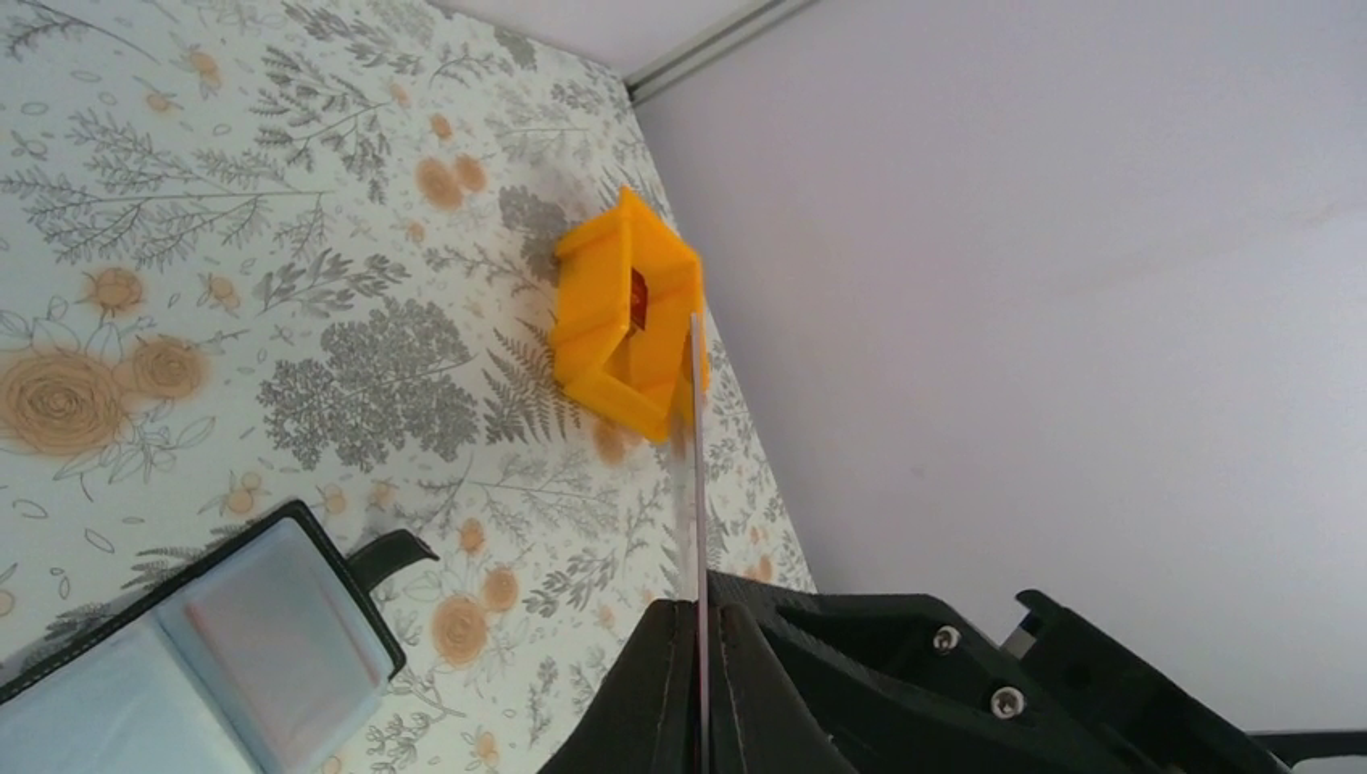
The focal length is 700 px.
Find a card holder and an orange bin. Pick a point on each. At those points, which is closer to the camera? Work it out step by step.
Card holder: at (224, 681), depth ~ 27.9 cm
Orange bin: at (600, 329), depth ~ 52.6 cm
Comparison: 27.9 < 52.6
Closer: card holder
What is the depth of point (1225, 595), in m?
0.753
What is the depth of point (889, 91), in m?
0.777
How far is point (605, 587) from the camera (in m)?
0.527
